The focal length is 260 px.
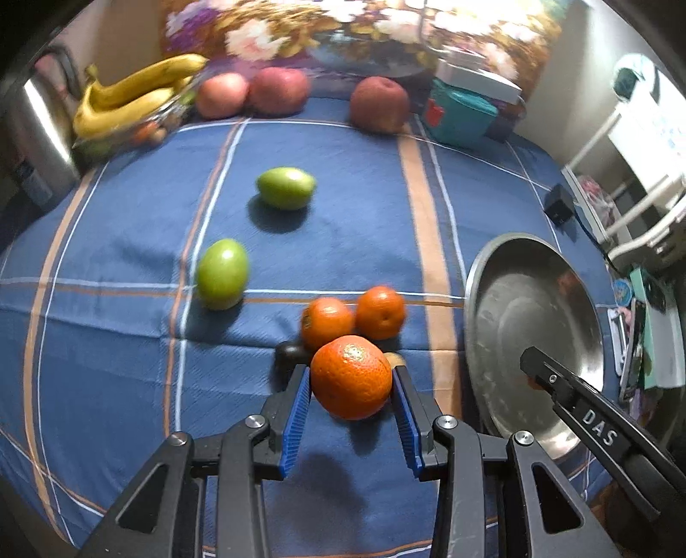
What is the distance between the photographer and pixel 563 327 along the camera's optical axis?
0.760 feet

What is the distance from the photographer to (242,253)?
6.64 inches

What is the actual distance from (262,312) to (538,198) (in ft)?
1.370

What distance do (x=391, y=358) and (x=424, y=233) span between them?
0.124 meters

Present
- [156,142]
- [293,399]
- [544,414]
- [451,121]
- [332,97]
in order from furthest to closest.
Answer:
[332,97]
[451,121]
[156,142]
[544,414]
[293,399]

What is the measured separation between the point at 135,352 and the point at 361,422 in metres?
0.179

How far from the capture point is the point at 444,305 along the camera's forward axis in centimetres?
20.9

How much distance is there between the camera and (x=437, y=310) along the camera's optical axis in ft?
0.677

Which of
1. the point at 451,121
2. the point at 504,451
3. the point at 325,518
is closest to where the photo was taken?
the point at 504,451

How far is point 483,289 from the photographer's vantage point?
0.217 m

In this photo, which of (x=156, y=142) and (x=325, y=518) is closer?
(x=325, y=518)

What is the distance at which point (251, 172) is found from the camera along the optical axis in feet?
0.736

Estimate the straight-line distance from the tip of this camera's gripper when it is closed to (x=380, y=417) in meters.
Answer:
0.066

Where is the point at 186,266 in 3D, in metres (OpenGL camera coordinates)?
(-0.129, 0.029, -0.182)

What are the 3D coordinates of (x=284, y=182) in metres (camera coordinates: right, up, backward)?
(-0.050, 0.095, -0.190)

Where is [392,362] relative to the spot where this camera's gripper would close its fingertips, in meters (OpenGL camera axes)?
(0.030, -0.004, -0.037)

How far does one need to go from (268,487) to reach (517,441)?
0.514ft

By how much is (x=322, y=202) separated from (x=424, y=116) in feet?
0.785

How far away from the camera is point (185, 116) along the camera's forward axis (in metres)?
0.228

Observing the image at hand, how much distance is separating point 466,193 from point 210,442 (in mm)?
318

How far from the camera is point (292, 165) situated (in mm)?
234

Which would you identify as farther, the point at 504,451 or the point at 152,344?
the point at 152,344

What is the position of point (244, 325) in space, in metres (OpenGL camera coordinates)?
(-0.073, -0.016, -0.177)

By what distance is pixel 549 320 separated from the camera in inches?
9.08

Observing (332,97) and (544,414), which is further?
(332,97)

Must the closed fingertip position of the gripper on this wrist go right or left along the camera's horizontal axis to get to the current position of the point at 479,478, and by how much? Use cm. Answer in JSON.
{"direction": "right", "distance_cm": 3.3}

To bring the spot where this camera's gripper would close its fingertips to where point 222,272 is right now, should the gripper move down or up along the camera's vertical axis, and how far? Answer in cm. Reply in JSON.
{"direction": "up", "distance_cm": 5.4}
